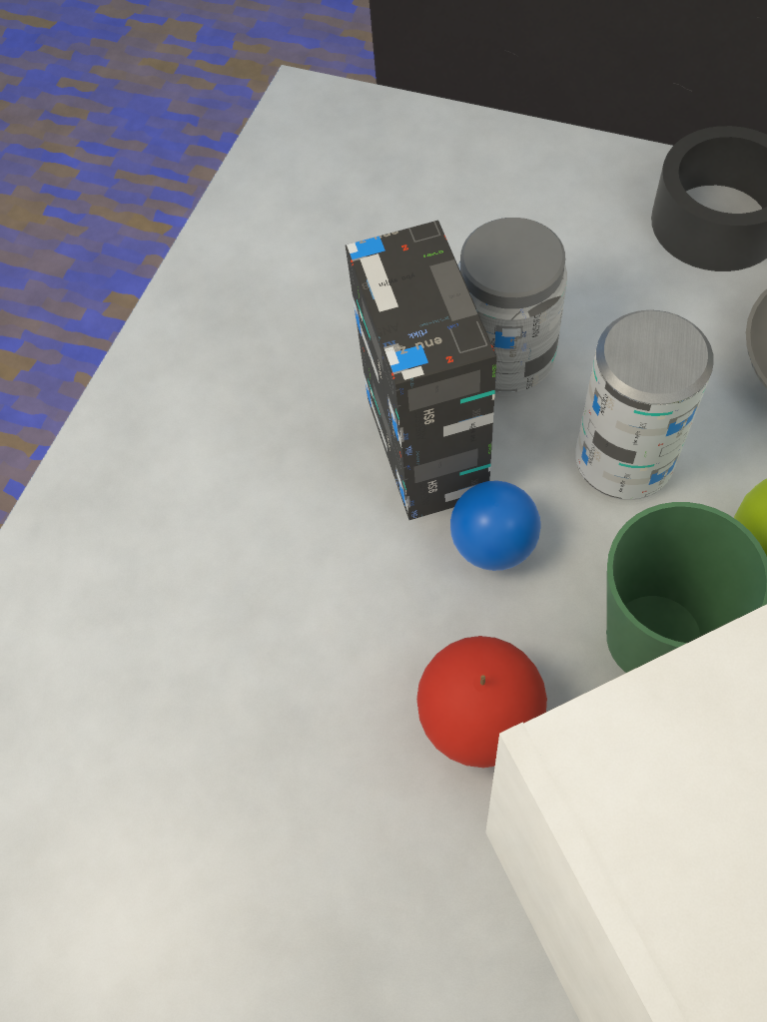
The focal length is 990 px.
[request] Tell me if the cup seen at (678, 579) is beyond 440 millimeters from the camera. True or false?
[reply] true
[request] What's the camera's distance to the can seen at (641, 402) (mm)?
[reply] 554 millimeters
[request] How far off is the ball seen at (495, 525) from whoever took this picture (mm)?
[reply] 595 millimeters
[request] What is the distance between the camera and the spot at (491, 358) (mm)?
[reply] 524 millimeters
